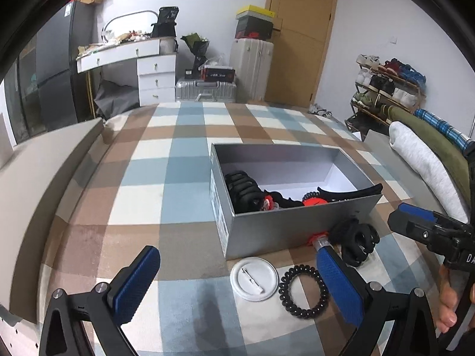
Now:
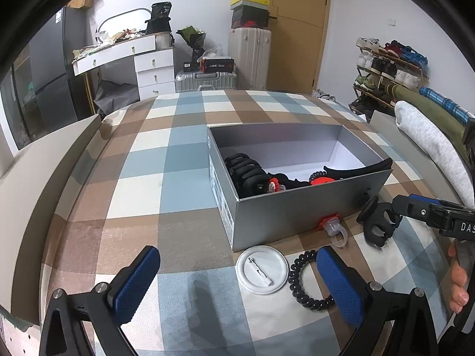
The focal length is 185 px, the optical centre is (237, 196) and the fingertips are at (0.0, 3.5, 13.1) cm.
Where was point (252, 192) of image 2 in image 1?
[248, 208]
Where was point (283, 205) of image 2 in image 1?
[275, 222]
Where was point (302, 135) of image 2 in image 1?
[300, 157]
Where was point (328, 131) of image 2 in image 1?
[325, 154]
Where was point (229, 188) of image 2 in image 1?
[227, 204]
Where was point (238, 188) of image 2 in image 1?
[235, 204]
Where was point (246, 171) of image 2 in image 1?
[243, 188]
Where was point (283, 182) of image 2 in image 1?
[277, 200]
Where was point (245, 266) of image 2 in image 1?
[239, 275]
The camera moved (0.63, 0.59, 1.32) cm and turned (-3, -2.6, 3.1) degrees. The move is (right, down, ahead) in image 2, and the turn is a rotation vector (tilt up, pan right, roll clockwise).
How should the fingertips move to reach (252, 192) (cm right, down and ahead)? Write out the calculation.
Same point in image 1: (248, 208)
Lens distortion: small
Without the rotation = (248, 208) rotated by (3, 2.6, -3.1) degrees = (257, 197)
Disparity in x = 257 - 252 = 5 px, too small to triangulate
Estimated depth ≈ 14.8 cm
Right of the camera = (x - centre x) × depth / focal length = (252 - 237) × 14.8 / 185 = 1.2 cm
Down from the camera = (y - centre y) × depth / focal length = (192 - 196) × 14.8 / 185 = -0.3 cm
From the fingertips = (right, down, depth) - fingertips = (1.2, -0.3, 14.8) - (0.0, 3.5, 13.1) = (1.2, -3.8, 1.7) cm
Between the fingers? no
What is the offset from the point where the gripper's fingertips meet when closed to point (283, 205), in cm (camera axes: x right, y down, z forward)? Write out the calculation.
Same point in image 1: (275, 222)
Lens distortion: small
Without the rotation = (275, 222) rotated by (3, 2.6, -3.1) degrees = (285, 210)
Disparity in y = 210 - 205 = 5 px, too small to triangulate
Estimated depth ≈ 12.2 cm
Right of the camera = (x - centre x) × depth / focal length = (283 - 237) × 12.2 / 185 = 3.0 cm
Down from the camera = (y - centre y) × depth / focal length = (205 - 196) × 12.2 / 185 = 0.6 cm
From the fingertips = (right, down, depth) - fingertips = (3.0, 0.6, 12.2) - (0.0, 3.5, 13.1) = (3.0, -2.9, -0.9) cm
Between the fingers? no
